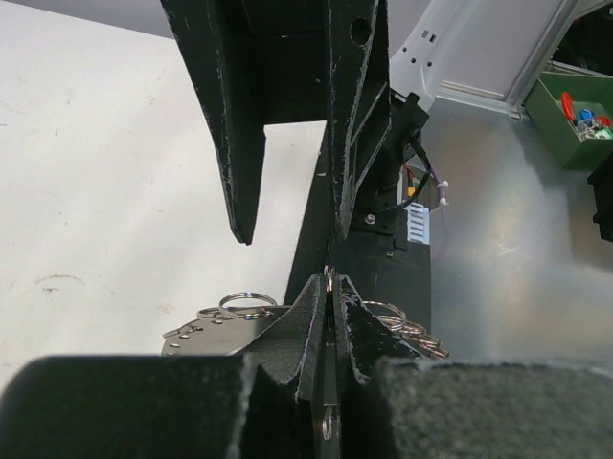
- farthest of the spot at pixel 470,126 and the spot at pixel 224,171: The spot at pixel 470,126
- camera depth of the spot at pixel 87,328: 40.8 cm
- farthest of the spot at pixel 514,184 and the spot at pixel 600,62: The spot at pixel 600,62
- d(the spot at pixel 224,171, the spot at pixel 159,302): 30.6 cm
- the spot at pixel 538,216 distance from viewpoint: 58.2 cm
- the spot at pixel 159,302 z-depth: 43.3 cm
